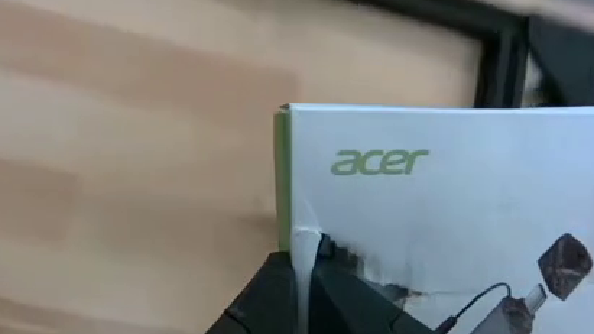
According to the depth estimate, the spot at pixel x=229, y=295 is 27 centimeters from the camera.
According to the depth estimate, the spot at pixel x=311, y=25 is 30 centimeters from the camera.
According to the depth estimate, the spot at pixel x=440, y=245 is 11 centimeters from the camera.
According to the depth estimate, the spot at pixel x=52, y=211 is 25 centimeters from the camera.
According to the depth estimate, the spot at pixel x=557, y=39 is 32 centimeters from the camera.
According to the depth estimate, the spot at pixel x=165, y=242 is 27 centimeters from the camera.
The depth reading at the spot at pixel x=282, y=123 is 10 centimeters.
